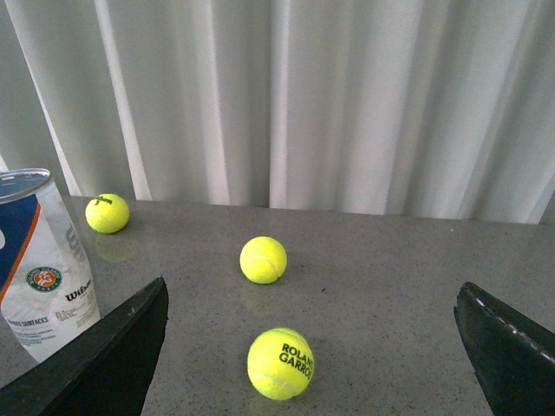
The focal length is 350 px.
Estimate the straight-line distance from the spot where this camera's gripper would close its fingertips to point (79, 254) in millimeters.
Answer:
283

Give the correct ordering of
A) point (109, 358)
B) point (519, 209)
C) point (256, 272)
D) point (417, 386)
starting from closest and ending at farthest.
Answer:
point (109, 358) < point (417, 386) < point (256, 272) < point (519, 209)

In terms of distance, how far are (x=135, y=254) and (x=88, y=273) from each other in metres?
0.243

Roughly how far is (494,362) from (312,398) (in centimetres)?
31.6

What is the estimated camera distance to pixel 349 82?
594mm

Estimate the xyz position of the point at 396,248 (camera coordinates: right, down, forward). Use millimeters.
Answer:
(205, 62, 596)

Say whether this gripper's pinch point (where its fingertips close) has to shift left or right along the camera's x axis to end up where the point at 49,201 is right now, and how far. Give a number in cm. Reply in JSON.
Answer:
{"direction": "left", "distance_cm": 19.0}

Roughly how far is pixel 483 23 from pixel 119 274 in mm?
675

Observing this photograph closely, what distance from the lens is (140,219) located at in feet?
2.155

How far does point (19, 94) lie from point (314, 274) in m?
0.630

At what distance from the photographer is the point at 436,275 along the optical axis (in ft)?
1.758

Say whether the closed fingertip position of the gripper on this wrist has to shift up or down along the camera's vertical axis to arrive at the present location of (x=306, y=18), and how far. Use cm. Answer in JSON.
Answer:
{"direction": "up", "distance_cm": 31.8}

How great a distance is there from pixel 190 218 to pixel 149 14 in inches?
13.93

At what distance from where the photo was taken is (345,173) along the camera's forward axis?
0.683m

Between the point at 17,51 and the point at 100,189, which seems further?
the point at 100,189

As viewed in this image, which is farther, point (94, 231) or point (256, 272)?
point (94, 231)

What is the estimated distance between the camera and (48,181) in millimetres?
271

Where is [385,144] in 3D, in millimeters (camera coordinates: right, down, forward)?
(194, -123, 622)

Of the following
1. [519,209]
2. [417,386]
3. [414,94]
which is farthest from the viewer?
[519,209]

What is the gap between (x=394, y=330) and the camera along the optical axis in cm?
43.7

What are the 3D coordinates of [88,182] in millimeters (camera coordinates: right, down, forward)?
(-397, -63, 721)

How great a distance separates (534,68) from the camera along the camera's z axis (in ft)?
1.857

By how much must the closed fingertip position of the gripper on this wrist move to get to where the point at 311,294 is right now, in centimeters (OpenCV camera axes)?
(4.0, 9.4, 39.0)

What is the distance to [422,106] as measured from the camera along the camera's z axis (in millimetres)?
612

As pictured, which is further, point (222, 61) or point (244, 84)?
point (244, 84)

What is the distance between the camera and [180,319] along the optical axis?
447mm

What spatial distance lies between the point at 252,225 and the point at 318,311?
0.779 ft
